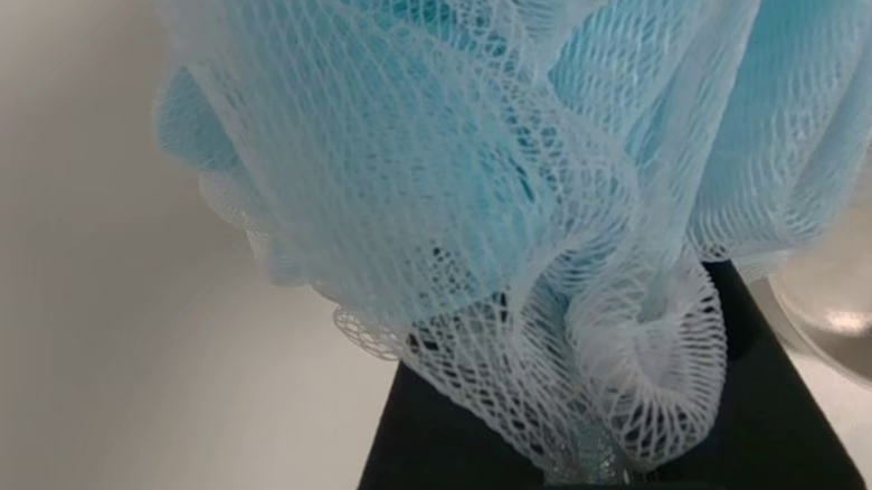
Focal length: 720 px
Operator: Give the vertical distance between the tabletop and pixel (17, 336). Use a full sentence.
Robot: Pixel (17, 336) is 0.0 inches above the tabletop.
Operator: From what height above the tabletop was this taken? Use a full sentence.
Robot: The lens's height over the tabletop is 12.2 inches.
